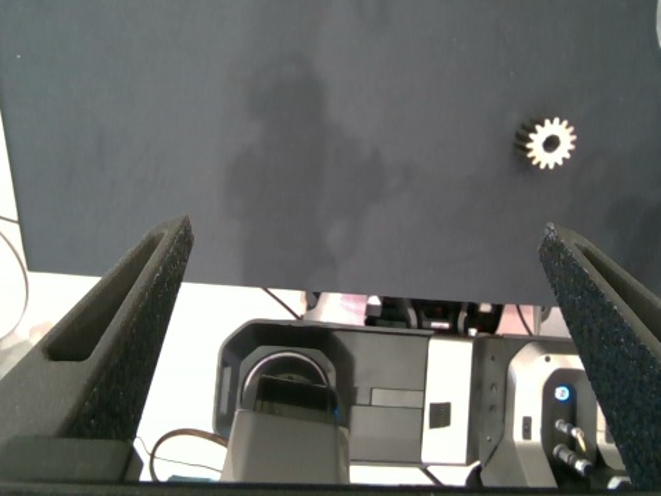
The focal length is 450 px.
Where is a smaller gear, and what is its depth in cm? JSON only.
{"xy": [544, 138], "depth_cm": 36.6}
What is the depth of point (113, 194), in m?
0.389
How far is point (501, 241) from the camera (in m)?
0.425
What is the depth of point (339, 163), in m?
0.390
